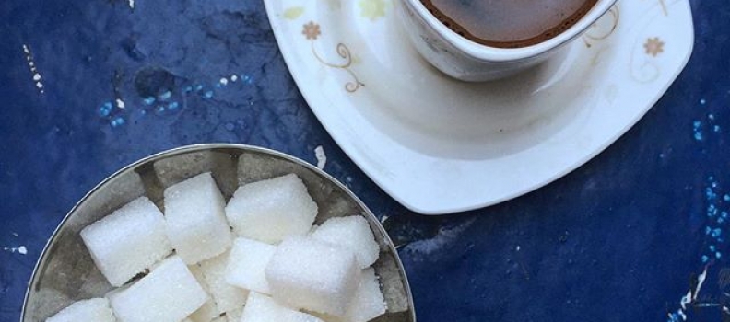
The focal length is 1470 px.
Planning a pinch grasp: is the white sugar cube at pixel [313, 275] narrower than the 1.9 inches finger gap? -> yes
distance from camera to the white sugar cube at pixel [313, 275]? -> 334 millimetres
